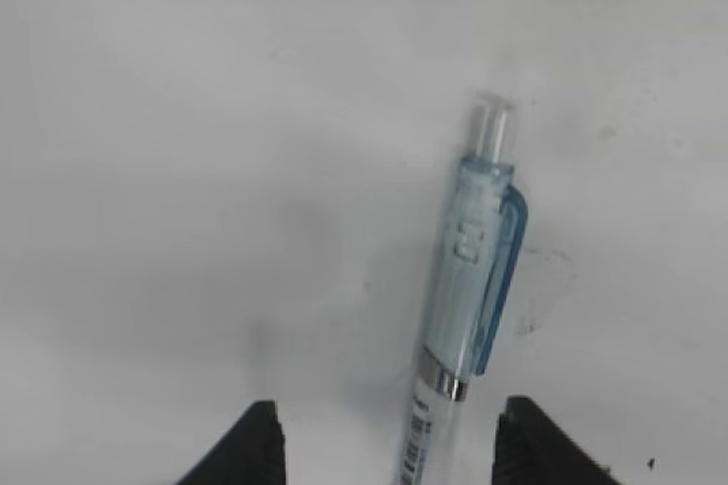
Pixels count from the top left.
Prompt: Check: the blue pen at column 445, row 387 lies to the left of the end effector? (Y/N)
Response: N

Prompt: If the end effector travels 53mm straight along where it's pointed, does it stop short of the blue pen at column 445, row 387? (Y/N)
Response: N

